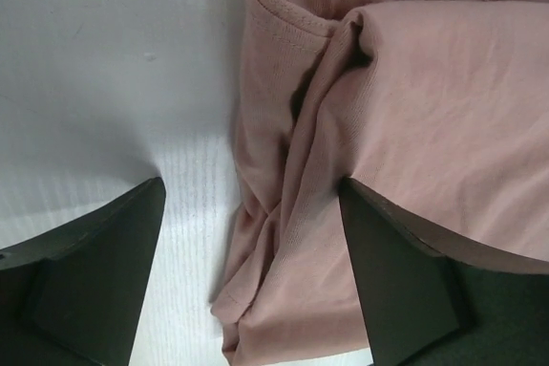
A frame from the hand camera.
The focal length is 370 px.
Q1. Tell me whether the pink cloth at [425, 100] is left or right of the end effector.
A1. Right.

Q2. How much more forward travel do the fingers need to be level with the pink cloth in centimeters?
A2. About 1.3 cm.

